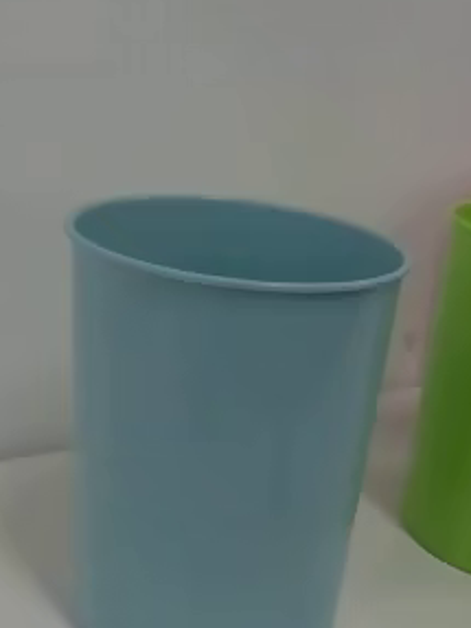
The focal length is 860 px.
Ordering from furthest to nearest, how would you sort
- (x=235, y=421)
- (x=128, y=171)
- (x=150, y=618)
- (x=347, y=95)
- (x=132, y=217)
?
(x=347, y=95)
(x=128, y=171)
(x=132, y=217)
(x=150, y=618)
(x=235, y=421)

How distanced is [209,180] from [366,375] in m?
0.30

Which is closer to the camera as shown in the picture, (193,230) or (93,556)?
(93,556)

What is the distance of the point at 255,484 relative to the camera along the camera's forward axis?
0.39m

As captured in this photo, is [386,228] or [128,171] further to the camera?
[386,228]

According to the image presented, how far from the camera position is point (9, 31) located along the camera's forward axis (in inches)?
22.18

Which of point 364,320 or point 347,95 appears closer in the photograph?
point 364,320

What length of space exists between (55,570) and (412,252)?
43.1 cm

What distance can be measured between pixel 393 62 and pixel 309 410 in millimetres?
415

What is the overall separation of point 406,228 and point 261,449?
0.44 meters

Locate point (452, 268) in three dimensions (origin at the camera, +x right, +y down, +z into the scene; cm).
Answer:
(13.6, -2.9, 53.7)

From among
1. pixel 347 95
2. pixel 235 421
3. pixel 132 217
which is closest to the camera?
pixel 235 421

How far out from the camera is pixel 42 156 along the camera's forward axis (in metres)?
0.60

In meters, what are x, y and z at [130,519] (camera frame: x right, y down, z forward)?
(-0.049, 0.097, 0.403)

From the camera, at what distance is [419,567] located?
21.82 inches

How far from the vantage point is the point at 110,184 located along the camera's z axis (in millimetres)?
626

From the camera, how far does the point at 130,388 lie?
1.248 feet

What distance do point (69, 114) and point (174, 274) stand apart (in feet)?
0.92

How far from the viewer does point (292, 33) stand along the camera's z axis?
65.4 centimetres

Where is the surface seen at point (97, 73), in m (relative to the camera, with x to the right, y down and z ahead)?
(-0.087, -0.154, 0.597)

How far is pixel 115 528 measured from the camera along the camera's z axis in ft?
1.35

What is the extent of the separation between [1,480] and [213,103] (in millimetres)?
306

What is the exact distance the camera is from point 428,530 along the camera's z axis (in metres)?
0.57
